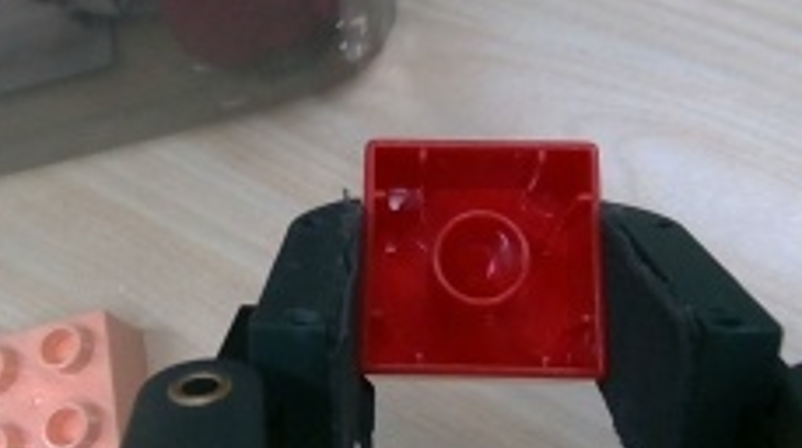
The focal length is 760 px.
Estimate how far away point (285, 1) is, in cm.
18.3
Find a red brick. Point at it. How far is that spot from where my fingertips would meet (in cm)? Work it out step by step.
Where the fingertips would meet: pixel (472, 257), depth ≈ 11.2 cm
Red brick: pixel (481, 257), depth ≈ 10.0 cm
Forward = object depth − fingertip depth = 10.0 − 11.2 = -1.2 cm
Right of the fingertips ≈ 0.0 cm
Down from the fingertips ≈ -0.1 cm
Straight-line distance = √(forward² + right² + down²) = √((-1.2)² + 0.0² + (-0.1)²) = 1.2 cm
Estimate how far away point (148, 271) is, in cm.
18.2
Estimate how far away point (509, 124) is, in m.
0.189
